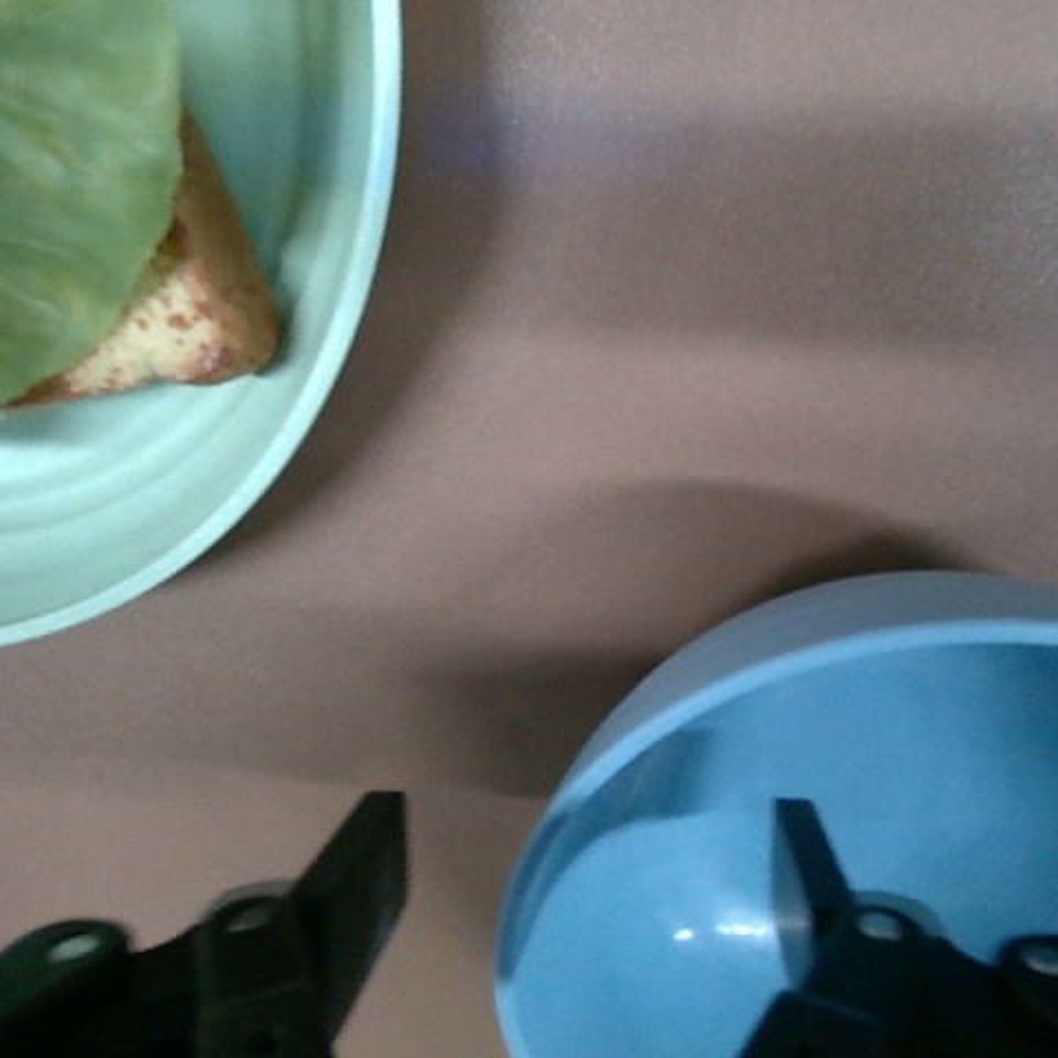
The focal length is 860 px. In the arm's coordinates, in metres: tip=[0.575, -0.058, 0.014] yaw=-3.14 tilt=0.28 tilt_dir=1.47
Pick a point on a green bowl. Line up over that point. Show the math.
Green bowl: at (69, 508)
Where the gripper would land: (588, 861)
Offset right in the picture ≈ -0.091 m
Offset up in the picture ≈ 0.070 m
Picture right, in the arm's axes = (cos(yaw), sin(yaw)) = (cos(-3.14), sin(-3.14)) = (-1.000, -0.002)
Picture up, in the arm's axes = (-sin(yaw), cos(yaw)) = (0.002, -1.000)
Move = offset right × picture right + offset up × picture up = -0.091 × (-1.000, -0.002) + 0.070 × (0.002, -1.000) = (0.091, -0.070) m
Target = tip + move = (0.575, -0.058) + (0.091, -0.070) = (0.666, -0.128) m
Length of the move = √(0.091² + (-0.070)²) = 0.115 m
Lined up already (within 0.02 m)? 0.115 ≥ 0.02, so no
